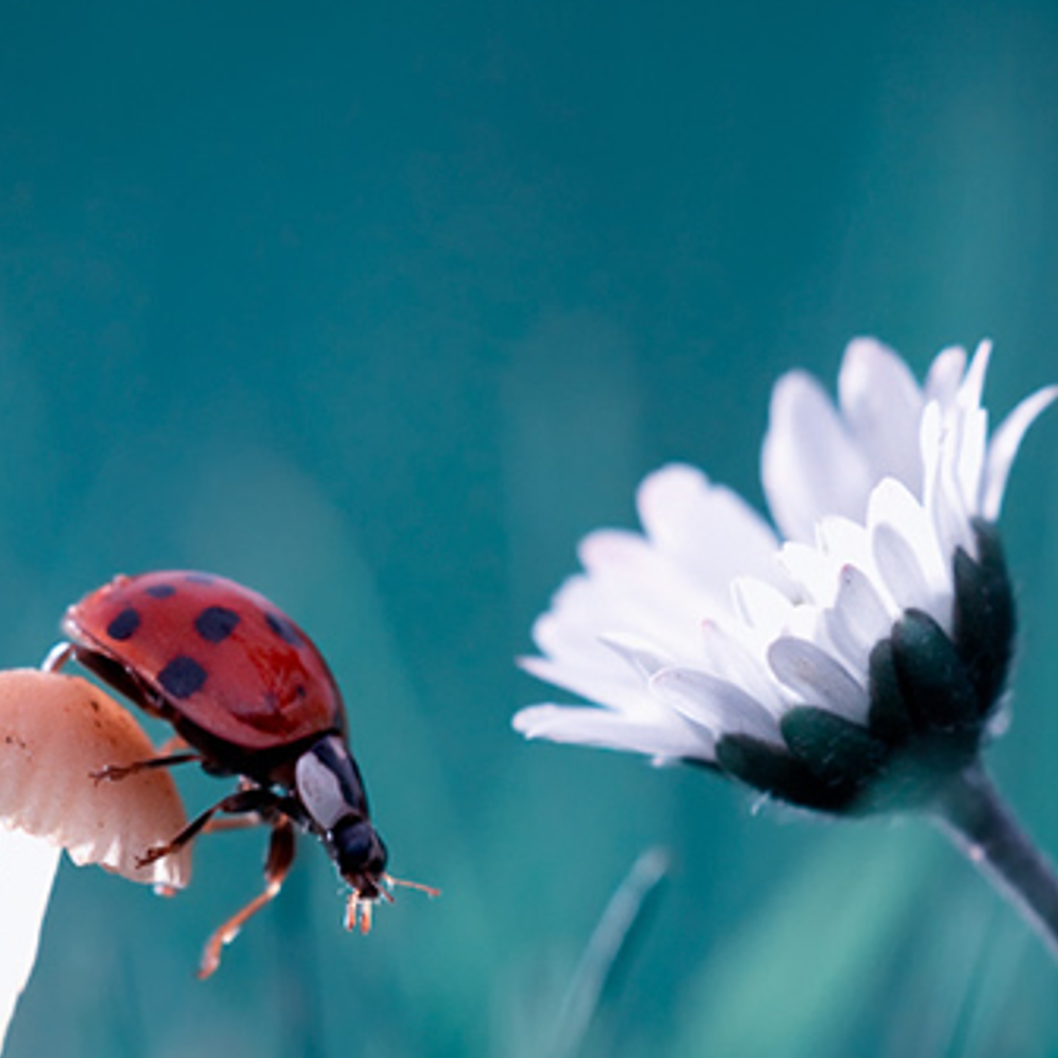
[request] What is the distance between the camera and the ladybug's red shell? Answer in cm.
[reply] 5.6 centimeters from the camera.
[request] Report the point-to-point distance between the white daisy located at [810, 593] and the surface at [921, 750]. Answer in cm.
[reply] ~0.6 centimeters
[request] I want to know how far the mushroom located at [36, 820] is from the ladybug's red shell located at [209, 665]. Answer in cm.
[reply] I'd say 1.0 centimeters.
[request] From the camera, how far is the white daisy? Answer in cm.
[reply] 5.8 centimeters from the camera.
[request] I'd like the distance from the camera to the mushroom. Answer in cm.
[reply] Looks like 4.7 centimeters.
[request] So is the mushroom cap further from the camera than 10 centimeters, would you say? Reply YES or NO.
[reply] NO
